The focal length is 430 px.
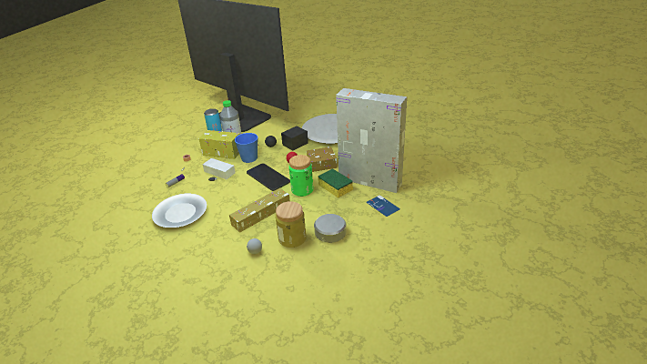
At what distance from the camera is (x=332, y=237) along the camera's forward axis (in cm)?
113.4

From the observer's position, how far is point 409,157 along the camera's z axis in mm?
1473

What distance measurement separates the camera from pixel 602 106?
170.3 cm

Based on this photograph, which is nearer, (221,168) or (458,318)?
(458,318)

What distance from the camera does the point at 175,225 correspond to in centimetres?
121.3

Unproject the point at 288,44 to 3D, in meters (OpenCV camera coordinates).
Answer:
(-0.220, -0.842, 2.594)

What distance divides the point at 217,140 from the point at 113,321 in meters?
0.709

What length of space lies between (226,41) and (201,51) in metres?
0.196

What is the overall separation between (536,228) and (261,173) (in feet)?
2.644

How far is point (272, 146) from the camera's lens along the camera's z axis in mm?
1571

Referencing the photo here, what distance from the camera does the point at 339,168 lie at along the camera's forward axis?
4.475ft

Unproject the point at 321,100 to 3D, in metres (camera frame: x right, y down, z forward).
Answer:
(-0.011, -0.359, 1.889)

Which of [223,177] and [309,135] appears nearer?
[223,177]

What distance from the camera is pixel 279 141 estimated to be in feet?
5.275

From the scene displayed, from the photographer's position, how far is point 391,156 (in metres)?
1.250

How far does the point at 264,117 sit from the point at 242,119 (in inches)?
3.56

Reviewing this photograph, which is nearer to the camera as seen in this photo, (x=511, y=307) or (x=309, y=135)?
(x=511, y=307)
